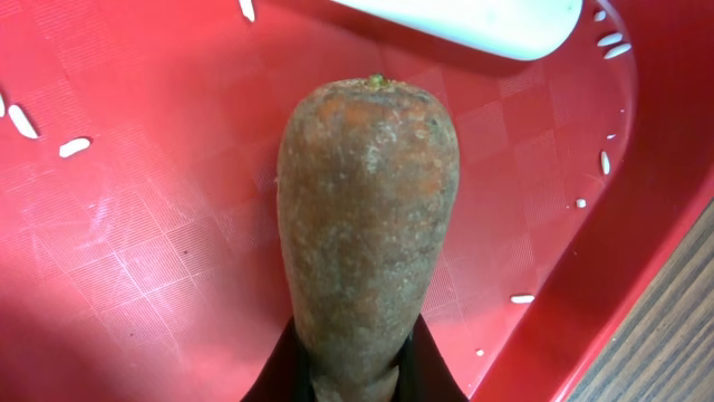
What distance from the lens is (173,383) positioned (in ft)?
0.321

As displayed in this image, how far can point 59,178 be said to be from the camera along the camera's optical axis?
7.6 centimetres

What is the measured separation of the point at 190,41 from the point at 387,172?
4.9 cm

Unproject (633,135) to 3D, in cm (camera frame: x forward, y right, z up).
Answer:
(9.5, 7.3, 1.8)

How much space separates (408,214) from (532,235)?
0.057 metres

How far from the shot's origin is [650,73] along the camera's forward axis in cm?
8.8

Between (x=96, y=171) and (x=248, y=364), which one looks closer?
(x=96, y=171)

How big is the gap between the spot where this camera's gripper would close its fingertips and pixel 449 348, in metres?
0.034

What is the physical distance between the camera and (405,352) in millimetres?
71

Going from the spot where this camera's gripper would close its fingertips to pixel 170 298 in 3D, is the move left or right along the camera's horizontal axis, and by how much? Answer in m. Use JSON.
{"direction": "left", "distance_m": 0.046}

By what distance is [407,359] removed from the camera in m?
0.069

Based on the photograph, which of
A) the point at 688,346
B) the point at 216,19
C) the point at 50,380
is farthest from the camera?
the point at 688,346

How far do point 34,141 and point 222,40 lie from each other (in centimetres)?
4.4

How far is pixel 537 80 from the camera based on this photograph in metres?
0.086

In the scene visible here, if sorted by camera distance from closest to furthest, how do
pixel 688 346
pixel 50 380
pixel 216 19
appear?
pixel 216 19 → pixel 50 380 → pixel 688 346

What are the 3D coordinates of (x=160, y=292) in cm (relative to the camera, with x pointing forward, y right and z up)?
(8.8, -4.9, -2.2)

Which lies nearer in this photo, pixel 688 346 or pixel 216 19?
pixel 216 19

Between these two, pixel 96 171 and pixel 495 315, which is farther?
pixel 495 315

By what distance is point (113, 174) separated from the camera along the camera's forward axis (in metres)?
0.078

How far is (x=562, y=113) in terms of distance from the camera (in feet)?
0.296

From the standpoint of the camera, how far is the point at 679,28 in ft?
0.266

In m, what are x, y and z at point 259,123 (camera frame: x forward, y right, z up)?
(0.079, -0.021, 0.017)

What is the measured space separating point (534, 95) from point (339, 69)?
0.157 feet

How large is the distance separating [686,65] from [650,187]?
3.0 centimetres

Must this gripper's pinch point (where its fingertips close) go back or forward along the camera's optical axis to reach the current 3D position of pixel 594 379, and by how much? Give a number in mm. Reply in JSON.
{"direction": "forward", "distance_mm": 33}

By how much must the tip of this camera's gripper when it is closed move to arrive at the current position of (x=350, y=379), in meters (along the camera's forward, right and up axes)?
(-0.020, 0.000, -0.003)
